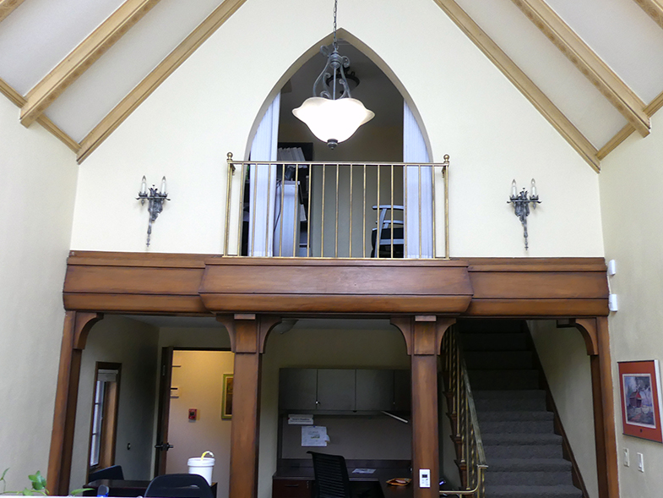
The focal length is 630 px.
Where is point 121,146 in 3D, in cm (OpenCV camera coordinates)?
(-177, -86, 535)

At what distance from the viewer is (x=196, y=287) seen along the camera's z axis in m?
5.04

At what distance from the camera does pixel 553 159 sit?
5260 millimetres

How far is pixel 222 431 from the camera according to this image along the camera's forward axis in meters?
9.33

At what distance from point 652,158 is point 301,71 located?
13.5 feet

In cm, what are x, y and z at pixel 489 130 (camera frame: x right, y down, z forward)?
(133, -99, 531)

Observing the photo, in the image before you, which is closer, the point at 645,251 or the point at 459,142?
the point at 645,251

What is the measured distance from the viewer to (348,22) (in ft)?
18.0

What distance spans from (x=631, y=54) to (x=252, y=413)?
3710 millimetres

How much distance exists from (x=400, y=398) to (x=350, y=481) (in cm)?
149

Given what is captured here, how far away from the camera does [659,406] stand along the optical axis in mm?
4182

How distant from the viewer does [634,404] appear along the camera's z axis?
14.8 ft

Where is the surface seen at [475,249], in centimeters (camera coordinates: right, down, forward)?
(116, 0, 510)

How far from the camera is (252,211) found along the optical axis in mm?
5238

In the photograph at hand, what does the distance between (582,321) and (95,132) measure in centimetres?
427

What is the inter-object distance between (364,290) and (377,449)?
3.54m

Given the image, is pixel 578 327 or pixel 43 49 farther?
pixel 578 327

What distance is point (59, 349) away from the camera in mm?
5052

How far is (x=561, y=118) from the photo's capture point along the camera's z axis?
17.2 feet

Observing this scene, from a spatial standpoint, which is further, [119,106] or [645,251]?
[119,106]

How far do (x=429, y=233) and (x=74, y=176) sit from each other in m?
2.96
